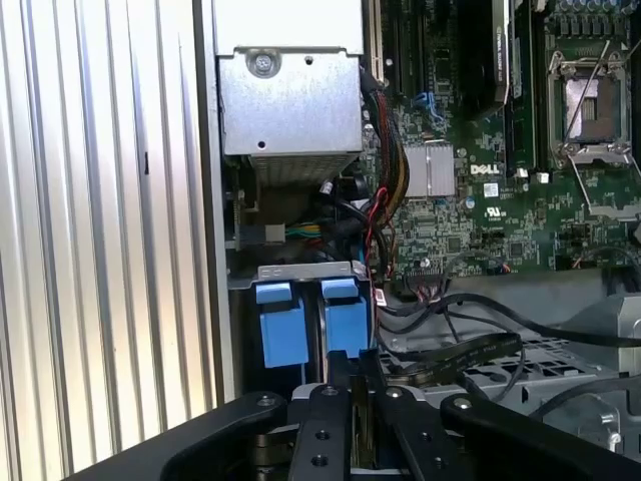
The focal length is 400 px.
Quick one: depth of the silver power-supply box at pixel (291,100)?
17.5 centimetres
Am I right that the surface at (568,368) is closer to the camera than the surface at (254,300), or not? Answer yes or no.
No
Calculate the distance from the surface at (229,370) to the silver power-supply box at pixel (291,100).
12.2 centimetres
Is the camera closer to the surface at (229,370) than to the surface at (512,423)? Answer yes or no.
No
